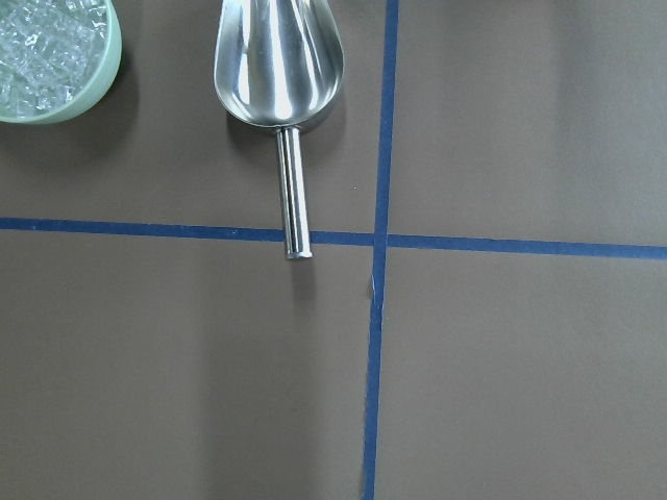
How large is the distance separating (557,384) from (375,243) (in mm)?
178

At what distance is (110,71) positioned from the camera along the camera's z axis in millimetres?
363

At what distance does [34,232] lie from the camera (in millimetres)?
401

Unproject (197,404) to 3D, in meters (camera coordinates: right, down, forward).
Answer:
(-0.111, 0.126, 0.389)

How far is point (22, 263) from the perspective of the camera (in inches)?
15.78

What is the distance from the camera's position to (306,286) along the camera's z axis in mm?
387

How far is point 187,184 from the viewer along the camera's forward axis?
39.5cm

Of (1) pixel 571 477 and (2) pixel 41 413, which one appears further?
(2) pixel 41 413

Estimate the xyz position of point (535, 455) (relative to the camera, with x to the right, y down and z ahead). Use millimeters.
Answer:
(155, 161, 373)

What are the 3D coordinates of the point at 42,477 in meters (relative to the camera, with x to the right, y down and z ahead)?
(-0.241, 0.189, 0.395)

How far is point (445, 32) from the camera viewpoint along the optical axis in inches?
15.22

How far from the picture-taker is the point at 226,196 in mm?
393

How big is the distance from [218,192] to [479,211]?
8.30 inches

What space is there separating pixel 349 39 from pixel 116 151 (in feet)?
0.699

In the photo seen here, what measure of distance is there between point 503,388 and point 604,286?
0.111 m

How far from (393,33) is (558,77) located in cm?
13.5

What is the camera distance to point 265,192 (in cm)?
39.1

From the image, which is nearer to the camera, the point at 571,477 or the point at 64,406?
the point at 571,477

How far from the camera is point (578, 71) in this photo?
0.380 m
